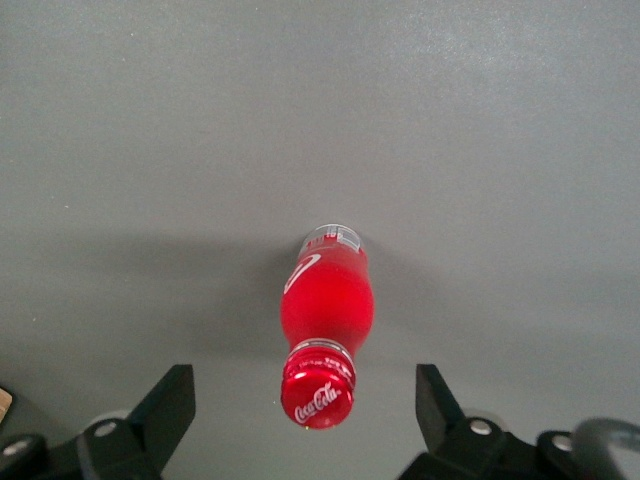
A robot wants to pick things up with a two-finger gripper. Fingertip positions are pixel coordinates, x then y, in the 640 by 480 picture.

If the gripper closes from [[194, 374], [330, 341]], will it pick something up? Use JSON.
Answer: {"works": false, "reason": "finger_hits_object"}

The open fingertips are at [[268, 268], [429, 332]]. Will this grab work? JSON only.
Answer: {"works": false, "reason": "slips"}

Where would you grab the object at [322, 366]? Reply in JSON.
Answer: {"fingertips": [[262, 348], [379, 359]]}

